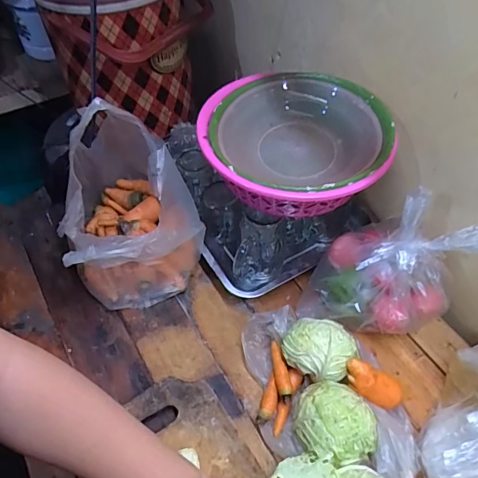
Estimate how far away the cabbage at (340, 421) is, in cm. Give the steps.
Endpoints: (293, 422), (376, 422)
Physical size: about 9.7 cm
Size in the image = 376 - 293 = 83 px
Focal length: about 430 px
Depth = focal length * physical size / size in the image = 430 * 9.7 / 83 = 50.3 cm
